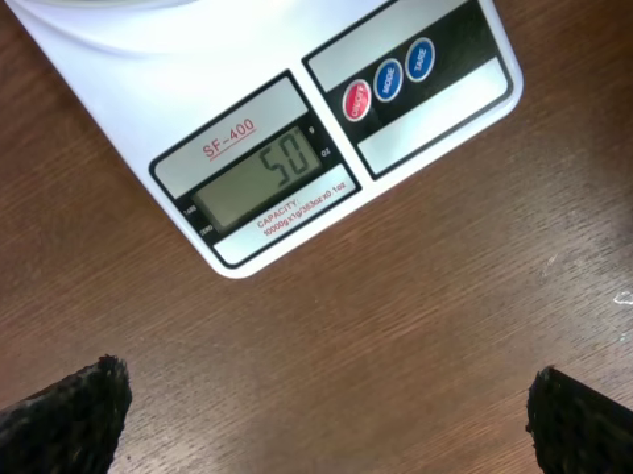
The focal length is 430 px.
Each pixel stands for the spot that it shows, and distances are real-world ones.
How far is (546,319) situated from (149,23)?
21.9 cm

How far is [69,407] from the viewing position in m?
0.081

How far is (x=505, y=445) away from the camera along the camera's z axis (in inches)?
9.09

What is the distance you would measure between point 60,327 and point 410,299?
0.172 meters

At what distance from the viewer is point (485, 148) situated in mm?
192

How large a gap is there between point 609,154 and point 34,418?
22.9 centimetres

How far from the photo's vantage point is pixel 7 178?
0.645ft

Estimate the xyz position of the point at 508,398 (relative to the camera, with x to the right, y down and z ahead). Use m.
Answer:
(0.103, 0.087, 0.224)

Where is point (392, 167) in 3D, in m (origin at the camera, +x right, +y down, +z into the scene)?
(0.032, -0.029, 0.178)

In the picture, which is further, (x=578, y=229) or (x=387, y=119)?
(x=578, y=229)

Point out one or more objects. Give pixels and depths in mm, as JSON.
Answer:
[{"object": "white scale", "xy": [271, 145], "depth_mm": 173}]

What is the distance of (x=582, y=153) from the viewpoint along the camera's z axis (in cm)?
19.2

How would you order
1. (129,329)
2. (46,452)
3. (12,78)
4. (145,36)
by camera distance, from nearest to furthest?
(46,452), (145,36), (12,78), (129,329)

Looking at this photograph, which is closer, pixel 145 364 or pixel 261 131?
pixel 261 131

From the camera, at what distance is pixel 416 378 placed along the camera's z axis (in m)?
0.221

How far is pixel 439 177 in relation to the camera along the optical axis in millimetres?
195

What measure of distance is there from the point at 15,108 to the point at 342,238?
0.504ft

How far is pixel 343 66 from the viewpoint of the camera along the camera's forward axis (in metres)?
0.164
